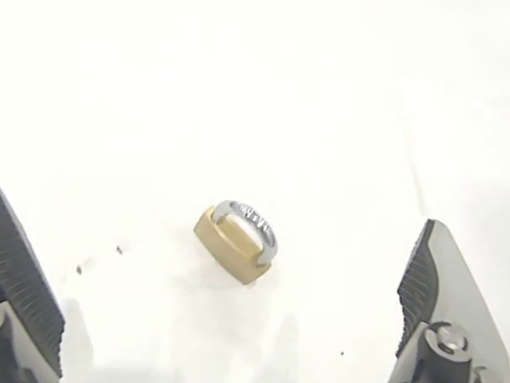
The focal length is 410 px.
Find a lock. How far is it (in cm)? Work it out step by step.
Position in the image: (235, 241)
Opposite edges: (212, 207), (266, 270)
Apparent size = √((266 − 212)² + (270 − 207)²) = 83 px
Physical size ≈ 4.4 cm
Depth = focal length × physical size / apparent size = 410 × 4.4 / 83 = 21.7 cm
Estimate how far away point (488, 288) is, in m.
0.274
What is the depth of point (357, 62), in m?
0.329
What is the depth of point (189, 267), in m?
0.238
